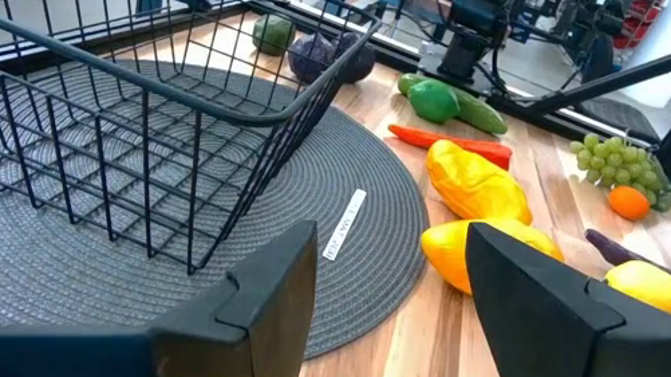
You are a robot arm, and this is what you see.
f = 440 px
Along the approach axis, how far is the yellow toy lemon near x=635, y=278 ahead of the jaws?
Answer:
18.3 cm
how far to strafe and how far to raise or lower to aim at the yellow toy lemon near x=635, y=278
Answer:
right: 19.8 cm / down: 13.5 cm
